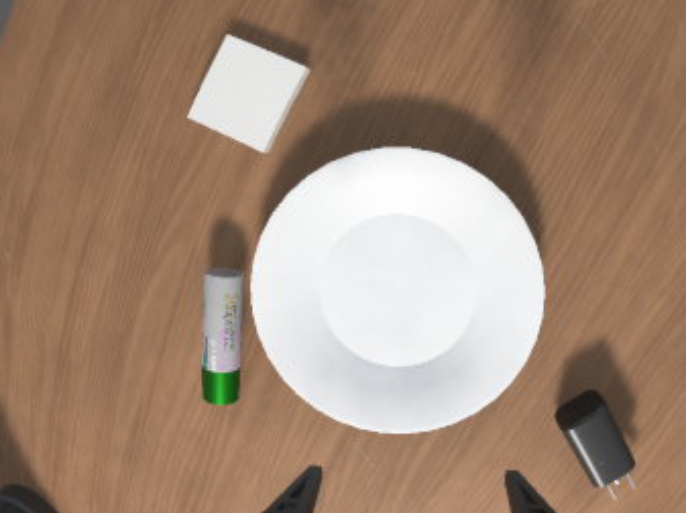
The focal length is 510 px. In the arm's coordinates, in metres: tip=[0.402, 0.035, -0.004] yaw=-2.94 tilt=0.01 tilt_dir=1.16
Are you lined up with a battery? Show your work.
Battery: pixel (222, 334)
Spot straight below the gripper: (417, 379)
Error right in the picture: about -0.097 m
Error up in the picture: about 0.025 m
Picture right, in the arm's axes = (cos(yaw), sin(yaw)) = (cos(-2.94), sin(-2.94)) = (-0.980, -0.200)
Picture up, in the arm's axes = (-sin(yaw), cos(yaw)) = (0.200, -0.980)
Move = error right * picture right + error up * picture up = -0.097 * (-0.980, -0.200) + 0.025 * (0.200, -0.980) = (0.100, -0.005) m
Goal = tip + move = (0.402, 0.035) + (0.100, -0.005) = (0.502, 0.030) m
Length of the move = sqrt(0.100^2 + (-0.005)^2) = 0.100 m
Lined up (within 0.02 m)? 0.100 >= 0.02, so no
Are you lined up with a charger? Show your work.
Charger: pixel (595, 438)
Spot straight below the gripper: (417, 379)
Error right in the picture: about 0.094 m
Error up in the picture: about -0.024 m
Picture right, in the arm's axes = (cos(yaw), sin(yaw)) = (cos(-2.94), sin(-2.94)) = (-0.980, -0.200)
Picture up, in the arm's axes = (-sin(yaw), cos(yaw)) = (0.200, -0.980)
Move = error right * picture right + error up * picture up = 0.094 * (-0.980, -0.200) + (-0.024) * (0.200, -0.980) = (-0.097, 0.005) m
Goal = tip + move = (0.402, 0.035) + (-0.097, 0.005) = (0.305, 0.040) m
Length of the move = sqrt((-0.097)^2 + 0.005^2) = 0.097 m
Lined up (within 0.02 m)? 0.097 >= 0.02, so no
